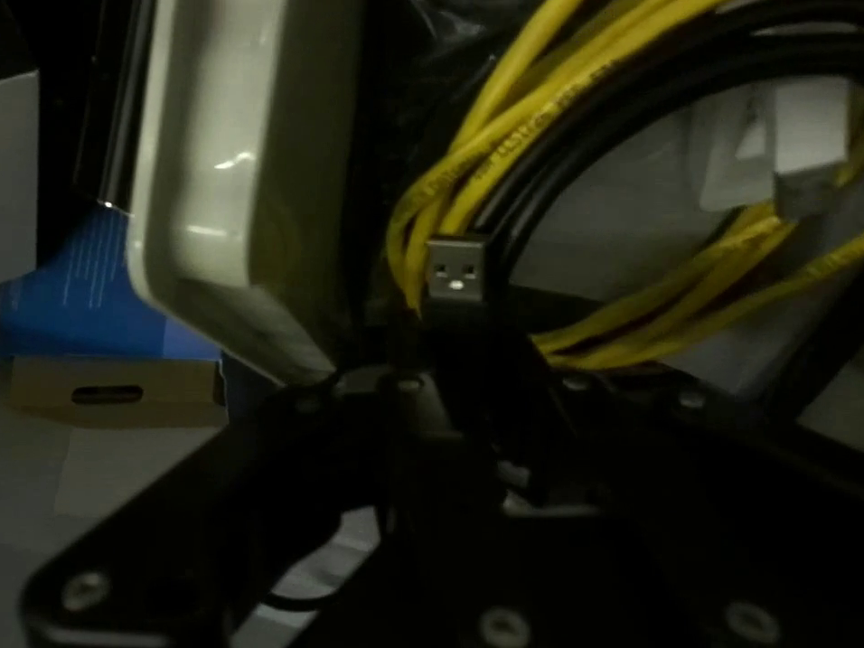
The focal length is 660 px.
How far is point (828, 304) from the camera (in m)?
0.192
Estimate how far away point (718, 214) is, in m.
0.188
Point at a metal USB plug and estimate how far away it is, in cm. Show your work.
Pixel: (456, 268)
Edge pixels: (456, 238), (456, 302)
Size in the image = 302 - 238 = 64 px
Physical size: about 1.5 cm
Distance from the camera = focal length * physical size / size in the image = 660 * 1.5 / 64 = 15.5 cm
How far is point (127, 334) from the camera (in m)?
0.305
